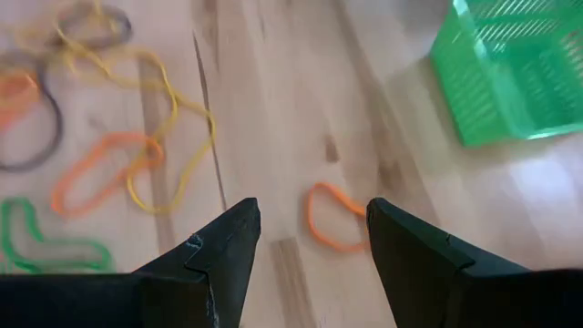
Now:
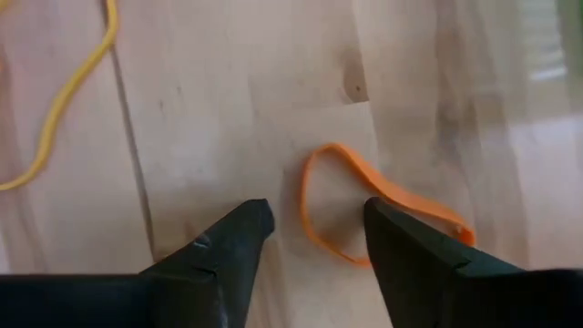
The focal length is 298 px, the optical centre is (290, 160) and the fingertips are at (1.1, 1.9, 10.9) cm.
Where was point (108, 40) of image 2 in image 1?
[211, 142]
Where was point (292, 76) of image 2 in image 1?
[299, 151]
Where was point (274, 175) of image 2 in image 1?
[293, 204]
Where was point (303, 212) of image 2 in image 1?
[311, 225]
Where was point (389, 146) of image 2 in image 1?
[353, 185]
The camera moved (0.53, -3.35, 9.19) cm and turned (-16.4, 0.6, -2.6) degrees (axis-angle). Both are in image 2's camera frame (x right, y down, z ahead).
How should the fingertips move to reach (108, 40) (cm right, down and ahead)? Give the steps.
In image 1: (211, 142)
Lens distortion: small
Without the rotation = (211, 142) rotated by (16.4, -0.6, 2.6) degrees = (206, 48)
Disparity in x = 206 - 108 = 98 px
Pixels from centre = 206 - 290 = -84 px
Depth = (focal length * move right - pixels from centre * move ahead) / disparity = (298 * 0.53 - (-84) * 9.19) / 98 = (157.94 - (-771.96)) / 98 = 929.9 / 98 = 9.5 cm
Right of the camera = (x - centre x) * depth / focal length = (108 - 290) * 9.5 / 298 = -5.8 cm
Down from the camera = (y - centre y) * depth / focal length = (40 - 160) * 9.5 / 298 = -3.8 cm
Offset = (right, down, depth) - fingertips = (-5.8, -3.8, 9.5) - (1.1, 1.9, 10.9) = (-6.9, -5.7, -1.4) cm
Between the fingers? no
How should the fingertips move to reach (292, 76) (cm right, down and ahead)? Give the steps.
In image 1: (299, 151)
Lens distortion: small, but the point shifts too little to triangulate reliably
Estimated depth ≈ 10.3 cm
Right of the camera = (x - centre x) * depth / focal length = (292 - 290) * 10.3 / 298 = 0.1 cm
Down from the camera = (y - centre y) * depth / focal length = (76 - 160) * 10.3 / 298 = -2.9 cm
Offset = (right, down, depth) - fingertips = (0.1, -2.9, 10.3) - (1.1, 1.9, 10.9) = (-1.0, -4.8, -0.6) cm
Between the fingers? no
